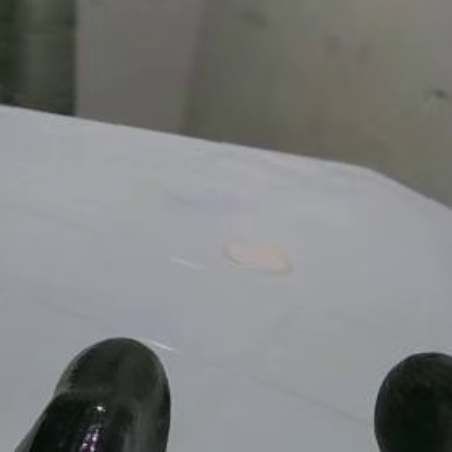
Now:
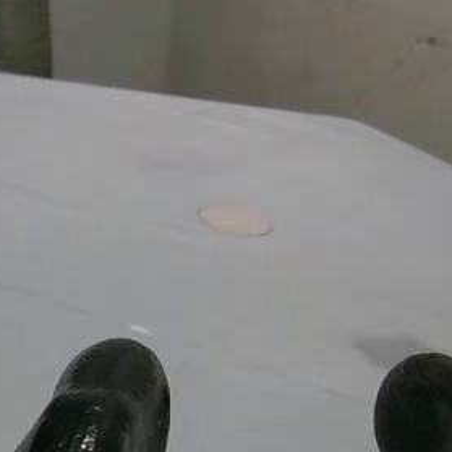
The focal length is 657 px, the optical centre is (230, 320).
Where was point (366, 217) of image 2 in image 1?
[376, 258]
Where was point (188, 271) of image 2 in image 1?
[213, 299]
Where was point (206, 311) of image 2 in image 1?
[229, 336]
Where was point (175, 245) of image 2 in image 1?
[200, 275]
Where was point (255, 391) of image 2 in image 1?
[274, 407]
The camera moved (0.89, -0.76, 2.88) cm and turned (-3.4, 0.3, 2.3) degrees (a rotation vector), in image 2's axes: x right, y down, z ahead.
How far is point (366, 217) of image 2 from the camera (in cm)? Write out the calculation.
Same point in image 1: (376, 258)
Lens distortion: small
With the camera's turn undone = (376, 258) rotated by (3.4, -0.3, -2.3) degrees = (370, 213)
Parallax in x = 370 − 366 = 4 px, too small to triangulate
Estimated depth ≈ 49.6 cm
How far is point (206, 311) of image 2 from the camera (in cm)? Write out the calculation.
Same point in image 1: (229, 336)
Lens distortion: small
With the camera's turn undone = (229, 336) rotated by (3.4, -0.3, -2.3) degrees = (225, 297)
Parallax in x = 225 − 206 = 19 px
Pixels from centre = 225 − 230 = -5 px
Depth = (focal length × move right − pixels from centre × move ahead) / parallax = (657 × 0.89 − (-5) × 2.88) / 19 = (584.73 − (-14.4)) / 19 = 599.13 / 19 = 31.5 cm
